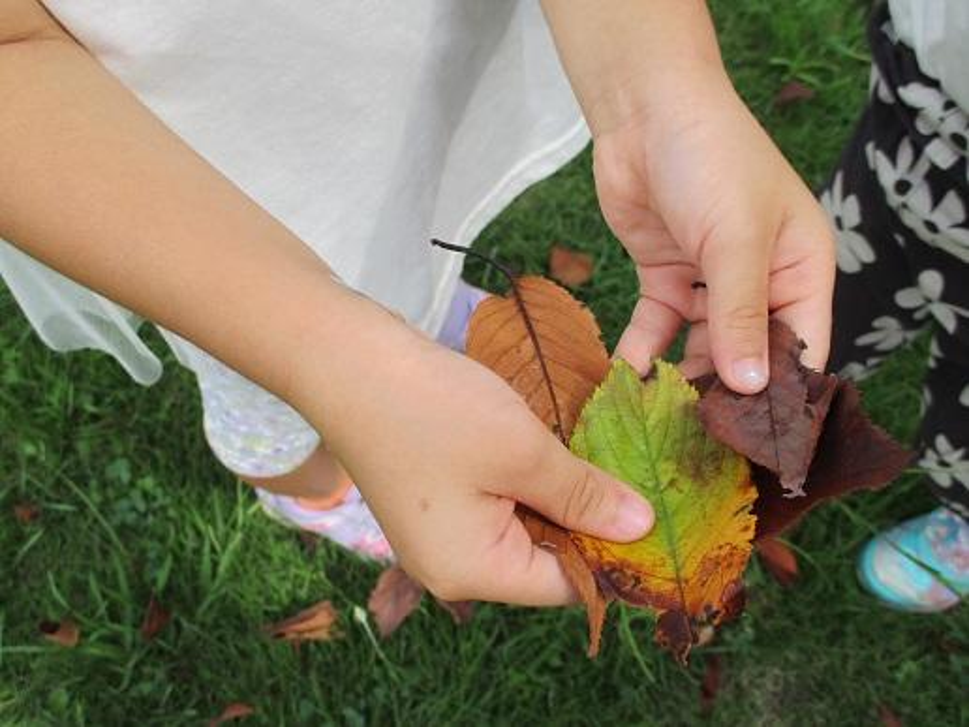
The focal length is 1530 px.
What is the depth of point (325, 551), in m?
1.182
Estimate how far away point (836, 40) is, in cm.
138.1
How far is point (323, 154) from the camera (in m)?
0.835
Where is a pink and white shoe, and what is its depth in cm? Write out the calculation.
Pixel: (333, 523)
Edge pixels: (256, 493), (393, 551)
Span in the image = √((393 - 256)² + (551 - 493)²) = 149 px
Real span ≈ 11.2 cm
Depth = focal length × real span / span in the image = 1530 × 11.2 / 149 = 115.0 cm
